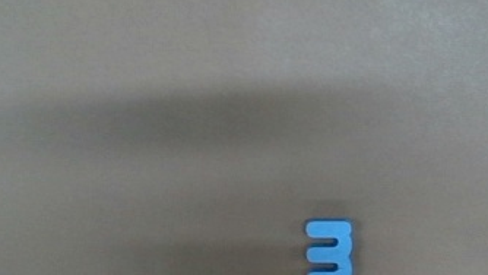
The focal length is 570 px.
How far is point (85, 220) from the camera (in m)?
0.314
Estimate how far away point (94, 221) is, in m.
0.314
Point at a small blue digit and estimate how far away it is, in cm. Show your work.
Location: (335, 230)
Endpoints: (307, 253), (349, 253)
Size in the image = 349 - 307 = 42 px
Actual size: about 2.3 cm
Distance = focal length * actual size / size in the image = 570 * 2.3 / 42 = 31.2 cm
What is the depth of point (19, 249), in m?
0.319
